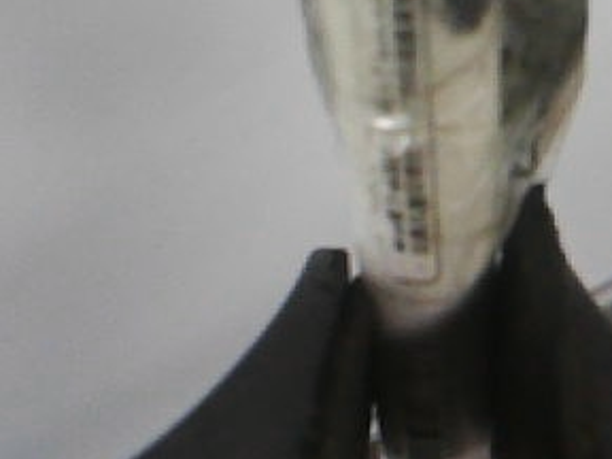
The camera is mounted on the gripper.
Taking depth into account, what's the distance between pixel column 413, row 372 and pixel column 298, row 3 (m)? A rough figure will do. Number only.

0.13

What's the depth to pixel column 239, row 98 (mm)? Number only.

244

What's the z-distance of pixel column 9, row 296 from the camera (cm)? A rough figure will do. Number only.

27

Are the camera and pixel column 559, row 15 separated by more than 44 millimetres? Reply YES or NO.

YES

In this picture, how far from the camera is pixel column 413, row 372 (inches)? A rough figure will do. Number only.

4

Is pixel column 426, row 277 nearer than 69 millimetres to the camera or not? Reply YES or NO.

NO

